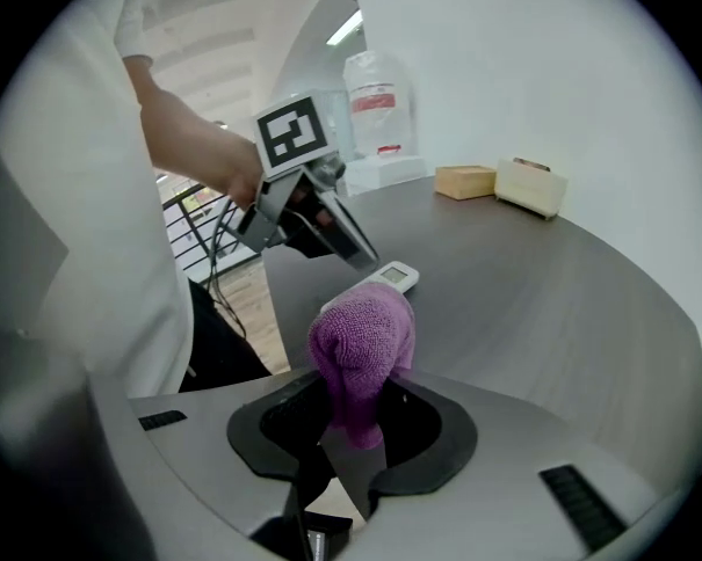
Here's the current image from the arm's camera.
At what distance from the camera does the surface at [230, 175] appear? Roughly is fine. Approx. 139 millimetres
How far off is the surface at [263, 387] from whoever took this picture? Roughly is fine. Approx. 68 millimetres
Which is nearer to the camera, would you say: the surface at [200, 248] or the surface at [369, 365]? The surface at [369, 365]
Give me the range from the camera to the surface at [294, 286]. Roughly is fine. Approx. 278 millimetres
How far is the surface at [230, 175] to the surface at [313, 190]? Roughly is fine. Approx. 93 millimetres
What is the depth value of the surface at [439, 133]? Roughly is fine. Approx. 565 millimetres
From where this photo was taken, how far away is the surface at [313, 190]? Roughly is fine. Approx. 139 millimetres
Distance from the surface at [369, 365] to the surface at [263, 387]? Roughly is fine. Approx. 50 millimetres
